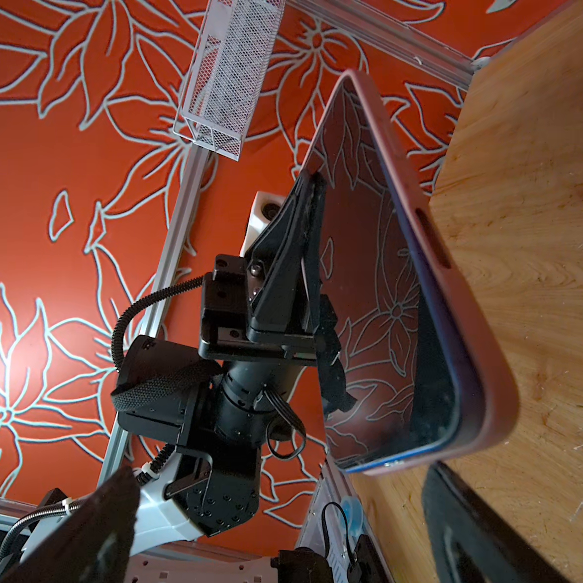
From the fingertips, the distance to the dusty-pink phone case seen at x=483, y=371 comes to 6 centimeters.
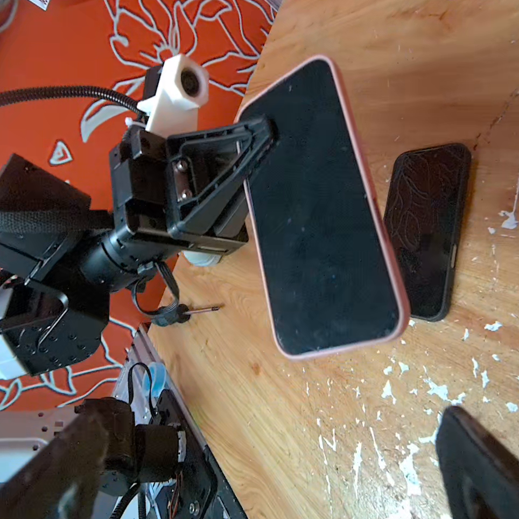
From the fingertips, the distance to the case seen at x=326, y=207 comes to 12 centimeters.
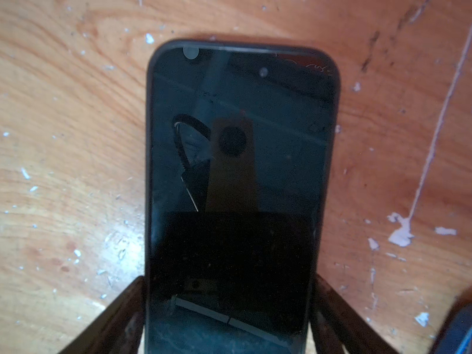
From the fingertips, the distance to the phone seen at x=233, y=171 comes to 5 centimeters.
